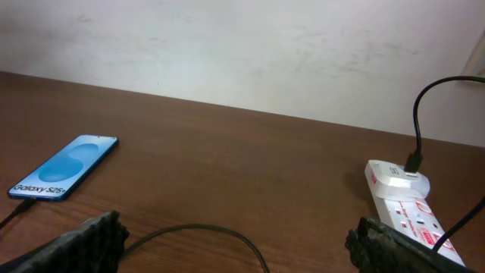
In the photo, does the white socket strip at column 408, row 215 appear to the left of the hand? nope
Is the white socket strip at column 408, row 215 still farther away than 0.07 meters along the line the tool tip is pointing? yep
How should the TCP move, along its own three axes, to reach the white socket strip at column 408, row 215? right 0.213 meters / down 0.151 meters / forward 0.171 meters
